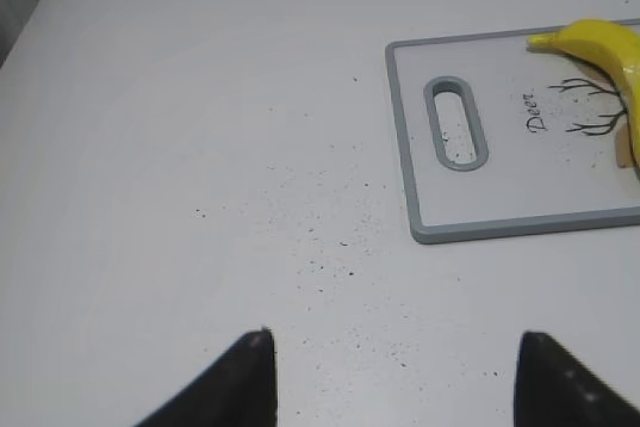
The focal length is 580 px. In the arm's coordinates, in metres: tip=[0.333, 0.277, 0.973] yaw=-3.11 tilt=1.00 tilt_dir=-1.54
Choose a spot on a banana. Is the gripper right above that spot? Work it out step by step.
Banana: at (608, 45)
Where the gripper would land: below the image
Offset right in the image ~ 0.176 m
Offset up in the image ~ 0.354 m
Image right, in the arm's axes = (cos(yaw), sin(yaw)) = (cos(-3.11), sin(-3.11)) = (-1.000, -0.032)
Image up, in the arm's axes = (-sin(yaw), cos(yaw)) = (0.032, -1.000)
Move = offset right * image right + offset up * image up = 0.176 * (-1.000, -0.032) + 0.354 * (0.032, -1.000) = (-0.165, -0.360) m
New position = tip + move = (0.333, 0.277) + (-0.165, -0.360) = (0.168, -0.083) m
Distance to move = sqrt((-0.165)**2 + (-0.360)**2) = 0.396 m
Lined up (within 0.02 m)? 0.396 >= 0.02, so no
